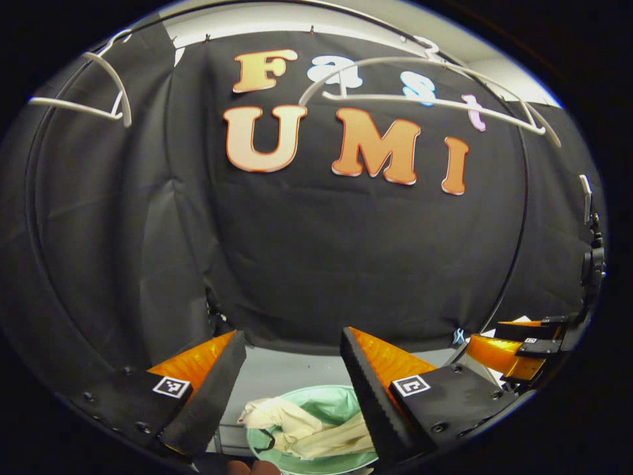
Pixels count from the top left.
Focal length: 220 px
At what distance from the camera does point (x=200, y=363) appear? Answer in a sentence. Point (x=200, y=363) has a depth from the camera of 3.4 inches.
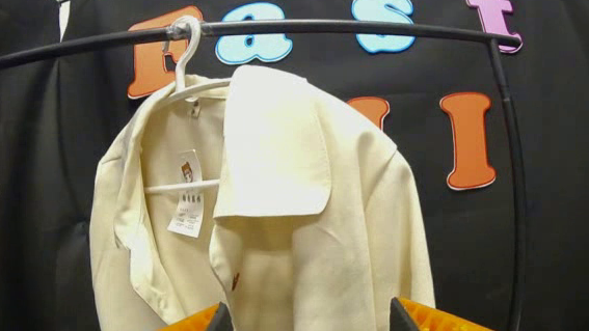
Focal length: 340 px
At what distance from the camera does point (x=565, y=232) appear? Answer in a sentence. Point (x=565, y=232) has a depth from the camera of 34.3 inches.
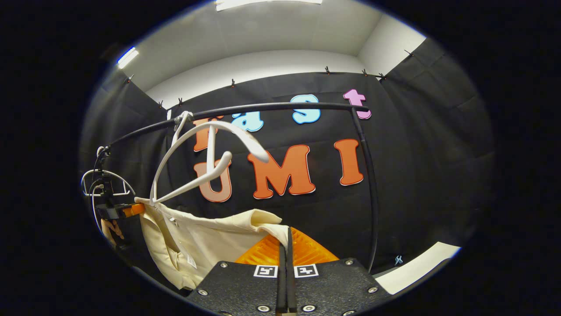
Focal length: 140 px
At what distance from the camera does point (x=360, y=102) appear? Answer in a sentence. Point (x=360, y=102) has a depth from the camera of 35.0 inches.
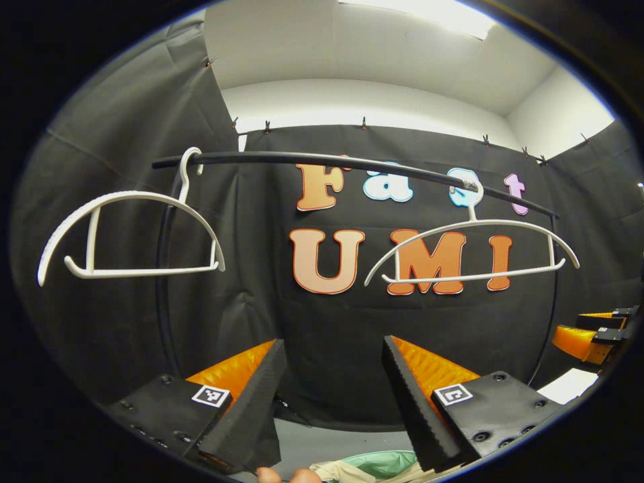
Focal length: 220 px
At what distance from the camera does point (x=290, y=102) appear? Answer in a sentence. Point (x=290, y=102) has a depth from the camera of 58.4 inches.
